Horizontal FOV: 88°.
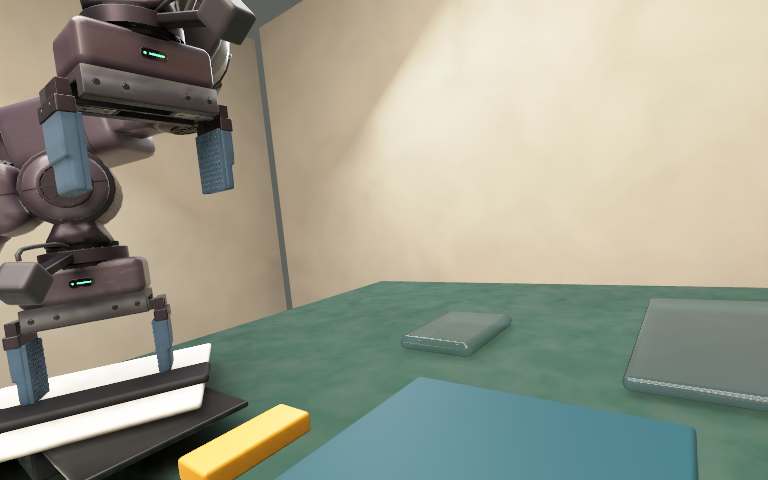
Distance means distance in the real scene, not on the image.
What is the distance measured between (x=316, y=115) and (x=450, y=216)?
1.041 metres

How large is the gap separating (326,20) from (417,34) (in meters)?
0.629

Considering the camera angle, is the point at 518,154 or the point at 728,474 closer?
the point at 728,474

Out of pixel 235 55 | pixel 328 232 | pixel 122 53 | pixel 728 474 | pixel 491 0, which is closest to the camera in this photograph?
pixel 728 474

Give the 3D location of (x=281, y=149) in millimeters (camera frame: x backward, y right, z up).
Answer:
(-2537, -654, 578)

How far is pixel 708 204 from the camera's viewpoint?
1.288 meters

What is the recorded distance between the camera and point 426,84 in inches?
73.24

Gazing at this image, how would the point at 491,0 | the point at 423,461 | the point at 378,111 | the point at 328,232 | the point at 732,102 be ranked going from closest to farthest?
the point at 423,461 → the point at 732,102 → the point at 491,0 → the point at 378,111 → the point at 328,232

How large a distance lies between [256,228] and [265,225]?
0.074m

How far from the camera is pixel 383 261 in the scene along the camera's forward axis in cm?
213.1

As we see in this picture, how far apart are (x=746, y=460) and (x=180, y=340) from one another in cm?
242.4

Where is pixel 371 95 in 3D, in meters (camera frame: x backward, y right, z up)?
(-2.060, -0.065, 0.749)

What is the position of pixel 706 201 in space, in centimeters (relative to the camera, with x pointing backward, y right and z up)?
(-129.1, 104.7, 12.5)

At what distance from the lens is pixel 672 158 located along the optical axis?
1.332 m

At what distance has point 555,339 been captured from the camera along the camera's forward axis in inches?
19.07

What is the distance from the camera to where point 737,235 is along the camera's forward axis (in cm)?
125.4

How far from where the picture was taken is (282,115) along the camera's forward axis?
2496 mm

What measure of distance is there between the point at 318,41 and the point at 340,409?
229.7 centimetres

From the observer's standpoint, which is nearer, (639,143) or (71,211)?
(71,211)

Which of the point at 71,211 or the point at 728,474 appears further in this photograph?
the point at 71,211

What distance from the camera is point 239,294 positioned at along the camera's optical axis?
2.507 m

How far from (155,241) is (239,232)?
1.656ft

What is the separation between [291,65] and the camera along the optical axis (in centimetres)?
239.8
